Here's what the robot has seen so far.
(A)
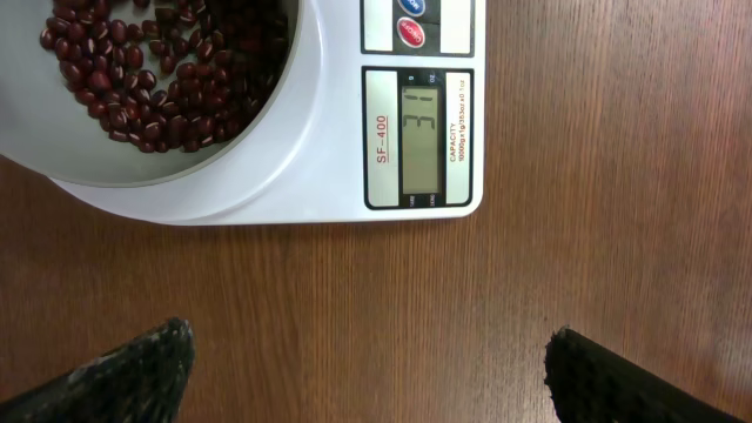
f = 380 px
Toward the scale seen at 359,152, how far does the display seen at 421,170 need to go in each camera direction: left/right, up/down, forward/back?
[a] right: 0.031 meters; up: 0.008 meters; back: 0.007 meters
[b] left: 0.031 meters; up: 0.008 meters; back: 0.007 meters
[b] left: 0.031 meters; up: 0.008 meters; back: 0.007 meters
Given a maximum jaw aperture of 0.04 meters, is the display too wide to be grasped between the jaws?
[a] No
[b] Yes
[a] No
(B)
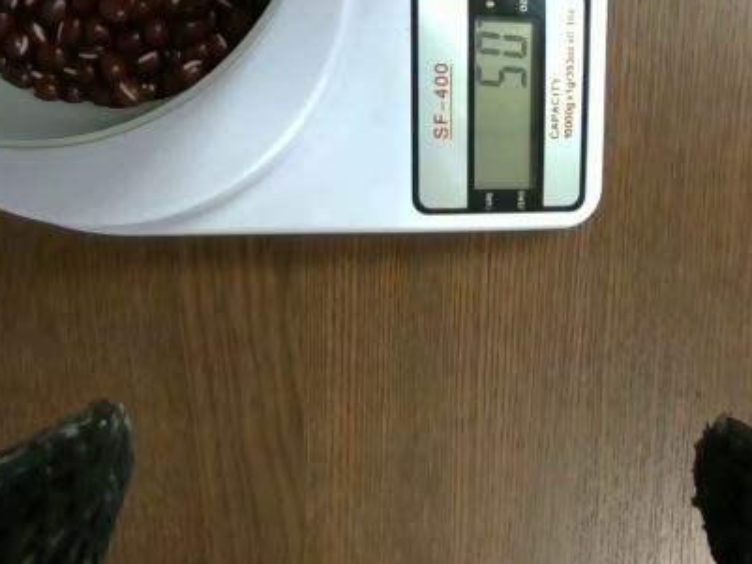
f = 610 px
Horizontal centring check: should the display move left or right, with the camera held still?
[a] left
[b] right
[a] left
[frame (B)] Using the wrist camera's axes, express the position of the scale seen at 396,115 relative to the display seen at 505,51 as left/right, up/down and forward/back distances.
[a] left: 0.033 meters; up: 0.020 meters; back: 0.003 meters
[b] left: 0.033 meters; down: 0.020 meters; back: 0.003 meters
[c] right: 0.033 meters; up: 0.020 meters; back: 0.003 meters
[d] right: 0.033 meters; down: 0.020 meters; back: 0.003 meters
[b] left: 0.033 meters; down: 0.020 meters; back: 0.003 meters
